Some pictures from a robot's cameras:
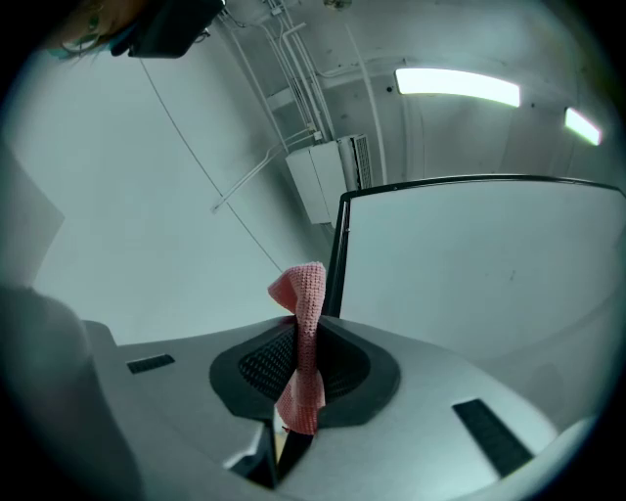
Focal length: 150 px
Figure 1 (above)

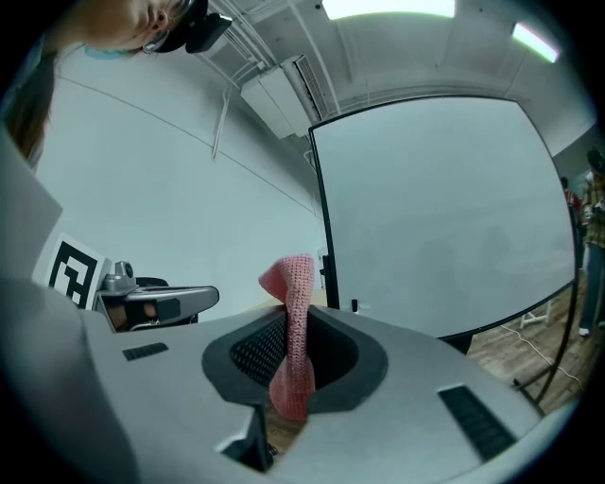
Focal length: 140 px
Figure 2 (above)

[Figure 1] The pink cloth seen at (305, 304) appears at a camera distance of 9.0 cm.
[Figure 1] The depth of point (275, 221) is 148.8 cm.
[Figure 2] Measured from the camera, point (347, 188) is 48.0 cm away.
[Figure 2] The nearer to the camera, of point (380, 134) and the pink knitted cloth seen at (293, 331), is the pink knitted cloth seen at (293, 331).
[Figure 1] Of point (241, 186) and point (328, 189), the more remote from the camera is point (328, 189).
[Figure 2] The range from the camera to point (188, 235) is 81.0 cm.
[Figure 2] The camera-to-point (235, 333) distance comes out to 5.9 cm.
